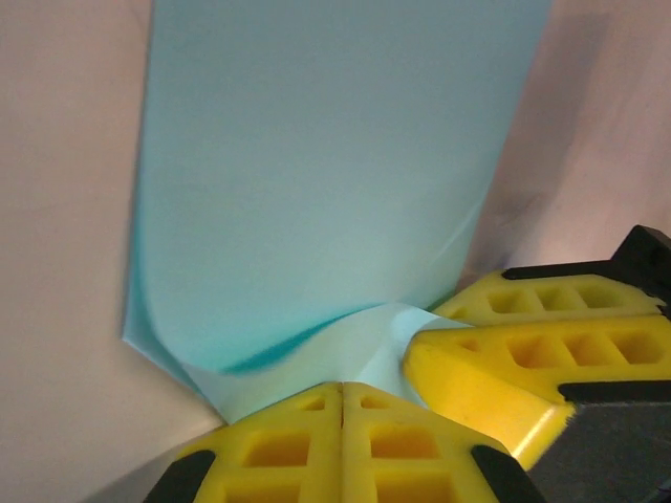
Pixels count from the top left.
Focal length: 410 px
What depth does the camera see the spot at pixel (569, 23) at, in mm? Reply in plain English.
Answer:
The distance between the lens and the spot at pixel (569, 23) is 135 mm.
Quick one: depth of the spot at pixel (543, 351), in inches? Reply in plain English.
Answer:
Measured from the camera, the spot at pixel (543, 351) is 4.0 in away.
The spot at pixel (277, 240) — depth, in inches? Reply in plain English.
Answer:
The spot at pixel (277, 240) is at a depth of 2.7 in.
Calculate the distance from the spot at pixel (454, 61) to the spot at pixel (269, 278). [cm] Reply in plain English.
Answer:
As the crow flies, the spot at pixel (454, 61) to the spot at pixel (269, 278) is 6.3 cm.
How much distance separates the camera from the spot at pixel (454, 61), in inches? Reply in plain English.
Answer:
The depth of the spot at pixel (454, 61) is 3.6 in.
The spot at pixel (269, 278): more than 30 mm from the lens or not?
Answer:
yes
